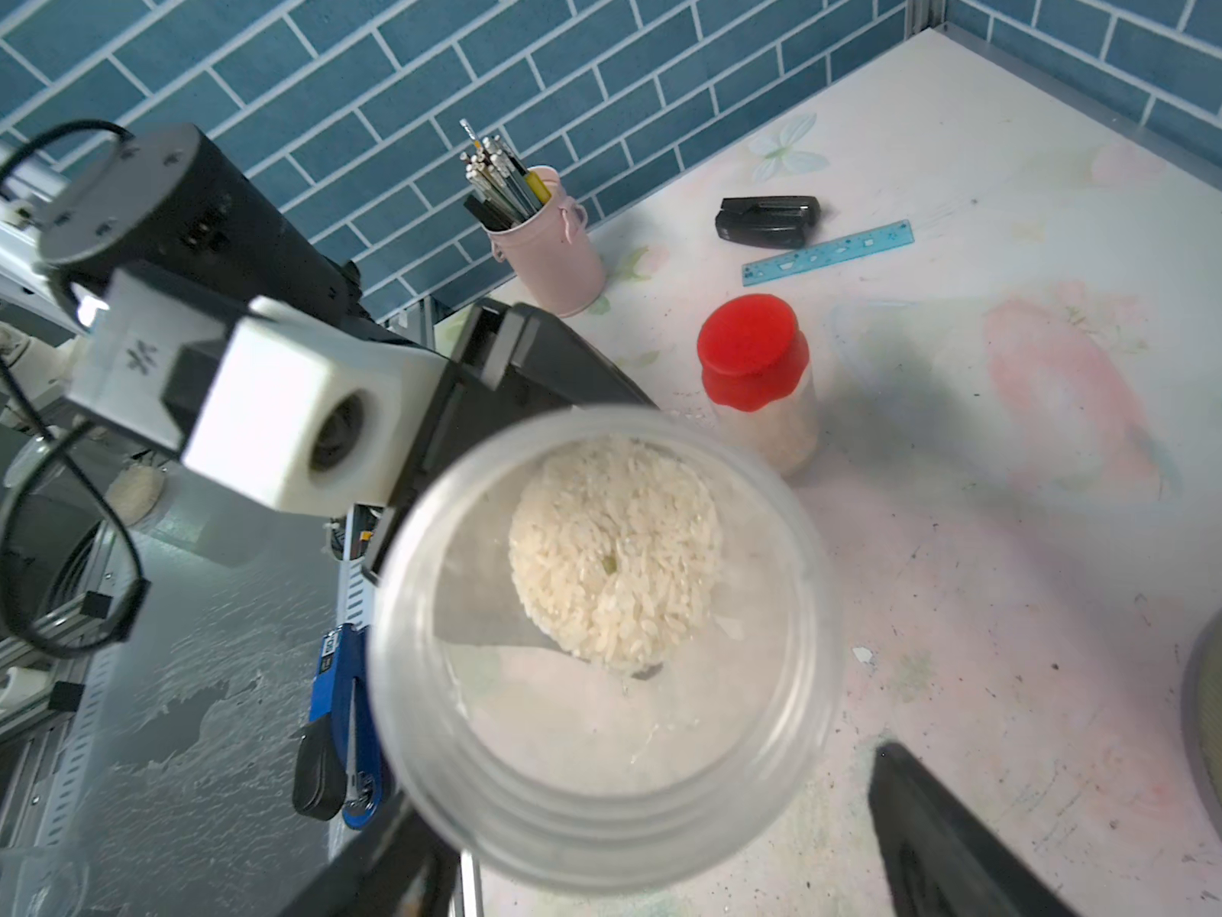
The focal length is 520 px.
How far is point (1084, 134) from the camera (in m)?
0.478
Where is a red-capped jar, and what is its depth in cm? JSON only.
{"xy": [750, 338], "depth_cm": 32.8}
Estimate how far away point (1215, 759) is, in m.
0.243
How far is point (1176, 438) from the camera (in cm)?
34.2
